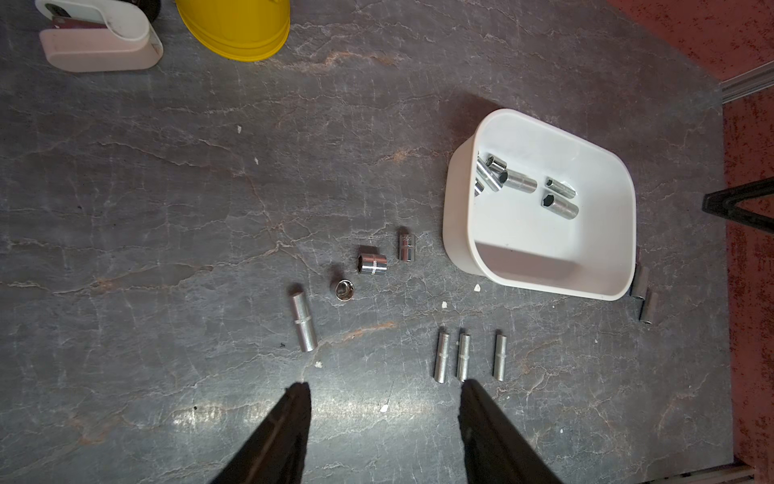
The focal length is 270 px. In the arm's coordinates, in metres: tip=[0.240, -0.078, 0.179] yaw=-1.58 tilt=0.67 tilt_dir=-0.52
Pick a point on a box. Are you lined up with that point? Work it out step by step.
Box: at (456, 217)
Where the gripper would land if lowered straight down: (317, 316)
Error right in the image ≈ 0.128 m
Error up in the image ≈ 0.089 m
Image right, in the arm's axes = (cos(yaw), sin(yaw)) = (cos(-1.58), sin(-1.58)) = (-0.009, -1.000)
Image up, in the arm's axes = (-sin(yaw), cos(yaw)) = (1.000, -0.009)
Move = error right × image right + error up × image up = 0.128 × (-0.009, -1.000) + 0.089 × (1.000, -0.009) = (0.088, -0.129) m
Target = tip + move = (0.240, -0.078) + (0.088, -0.129) = (0.328, -0.207) m
Length of the move = √(0.088² + (-0.129)²) = 0.156 m
Lined up (within 0.02 m)? 0.156 ≥ 0.02, so no
